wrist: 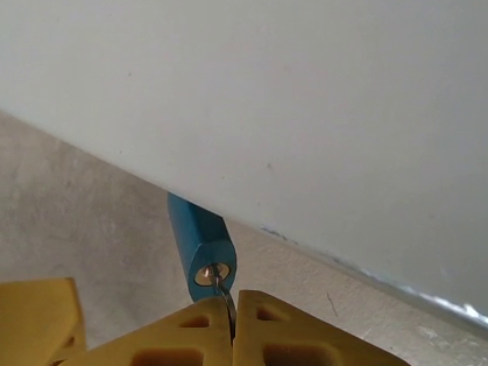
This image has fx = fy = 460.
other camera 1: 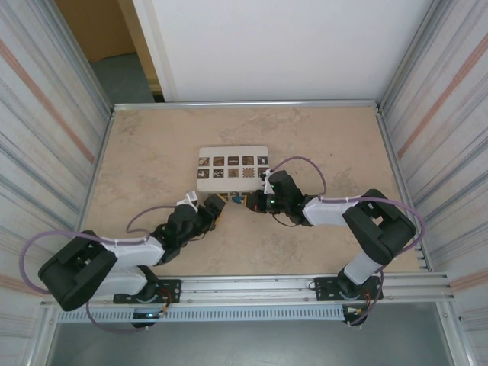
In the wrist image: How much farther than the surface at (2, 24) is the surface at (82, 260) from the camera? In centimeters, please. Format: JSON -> {"result_cm": 14.1}
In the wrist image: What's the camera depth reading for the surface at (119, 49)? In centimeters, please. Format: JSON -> {"result_cm": 8.2}
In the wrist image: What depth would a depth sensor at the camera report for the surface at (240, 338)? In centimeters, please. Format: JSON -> {"result_cm": 7.5}
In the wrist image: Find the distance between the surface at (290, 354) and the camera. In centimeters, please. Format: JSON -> {"result_cm": 7.5}
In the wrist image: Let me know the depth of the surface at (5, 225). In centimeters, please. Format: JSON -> {"result_cm": 39.1}
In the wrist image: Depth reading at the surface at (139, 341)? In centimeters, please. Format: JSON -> {"result_cm": 7.4}
